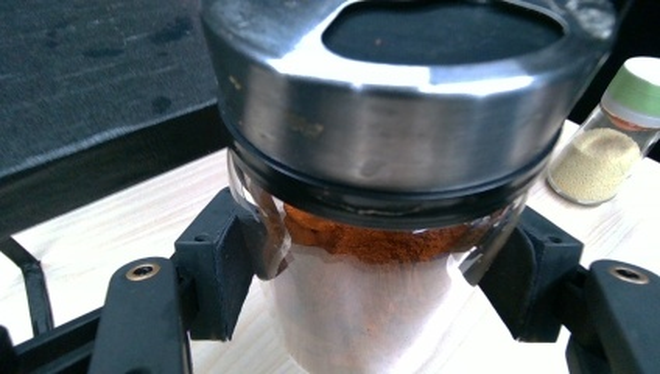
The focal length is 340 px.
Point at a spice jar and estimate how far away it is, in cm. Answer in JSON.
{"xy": [612, 141], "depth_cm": 31.0}
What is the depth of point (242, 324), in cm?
27.9
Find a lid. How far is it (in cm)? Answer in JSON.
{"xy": [631, 97], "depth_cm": 27.8}
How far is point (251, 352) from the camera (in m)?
0.264
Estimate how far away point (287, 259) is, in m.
0.067
